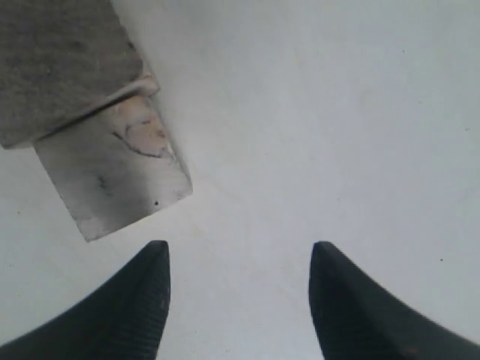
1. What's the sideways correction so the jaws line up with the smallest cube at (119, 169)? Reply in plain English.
The lateral offset of the smallest cube at (119, 169) from the gripper fingertips is 3.9 centimetres left.
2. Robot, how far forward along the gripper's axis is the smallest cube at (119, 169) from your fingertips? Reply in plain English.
The fingertips would draw even with the smallest cube at (119, 169) after a forward move of 1.4 centimetres.
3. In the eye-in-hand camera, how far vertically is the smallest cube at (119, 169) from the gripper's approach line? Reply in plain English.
Seen from the wrist camera, the smallest cube at (119, 169) sits off the gripper axis vertically, at 2.8 centimetres up.
